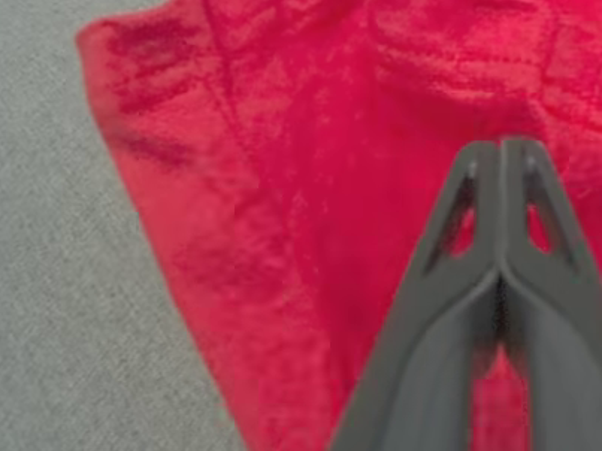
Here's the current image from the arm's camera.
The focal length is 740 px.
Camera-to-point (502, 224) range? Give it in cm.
8.3cm.
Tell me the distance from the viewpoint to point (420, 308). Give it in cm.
7.6cm.
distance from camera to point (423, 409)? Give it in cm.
6.8cm.
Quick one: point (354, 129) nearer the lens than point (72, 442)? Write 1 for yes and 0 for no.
1
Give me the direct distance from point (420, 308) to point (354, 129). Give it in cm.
10.2cm.
